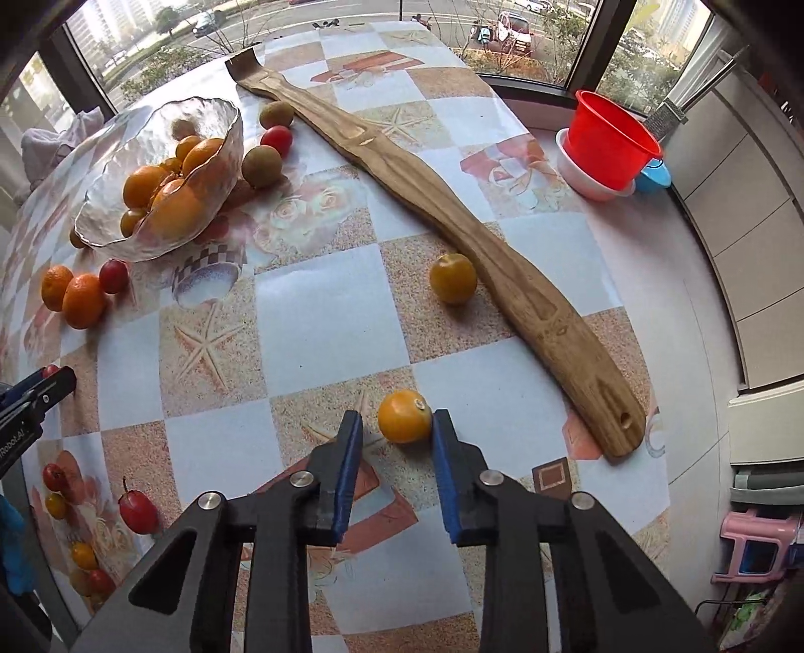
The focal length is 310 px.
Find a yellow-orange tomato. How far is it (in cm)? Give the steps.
Location: (403, 416)
Endpoints: (378, 422), (430, 409)
Size in pixels = √((430 - 378)² + (422 - 409)²) = 54 px
True size ≈ 2.0 cm
Depth = focal length × true size / size in pixels = 310 × 2.0 / 54 = 11.5 cm
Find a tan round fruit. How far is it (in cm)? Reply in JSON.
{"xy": [261, 169], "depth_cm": 14.7}
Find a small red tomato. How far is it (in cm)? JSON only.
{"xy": [277, 137], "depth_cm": 15.5}
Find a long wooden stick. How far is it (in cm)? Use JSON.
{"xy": [545, 320], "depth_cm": 12.9}
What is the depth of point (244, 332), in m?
0.14
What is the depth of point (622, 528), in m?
0.05
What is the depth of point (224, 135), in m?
0.16
